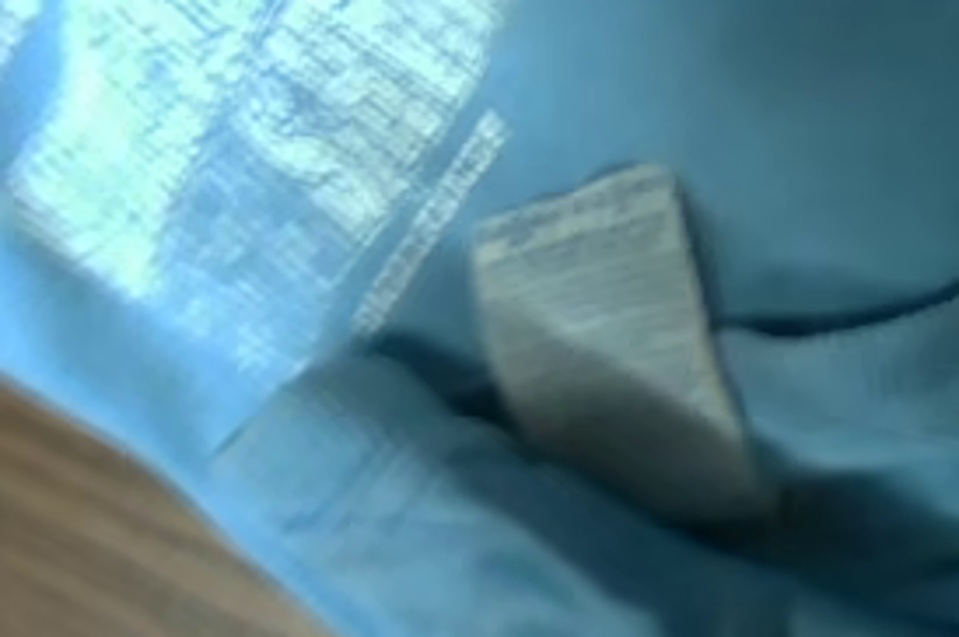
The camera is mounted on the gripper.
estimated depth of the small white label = 6.8in
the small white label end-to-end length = 2.0in
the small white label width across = 1.3in
